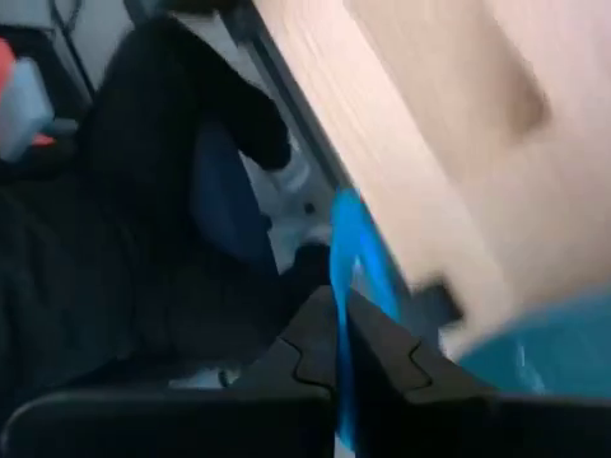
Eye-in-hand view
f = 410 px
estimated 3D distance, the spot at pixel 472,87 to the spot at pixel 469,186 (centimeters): 4.0
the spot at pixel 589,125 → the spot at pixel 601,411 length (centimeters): 14.1
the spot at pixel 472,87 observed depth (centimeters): 16.6
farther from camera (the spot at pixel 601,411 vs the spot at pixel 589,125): spot at pixel 589,125
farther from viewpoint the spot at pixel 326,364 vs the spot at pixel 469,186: spot at pixel 469,186
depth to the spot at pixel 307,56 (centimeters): 21.4
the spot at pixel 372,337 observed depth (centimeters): 7.7
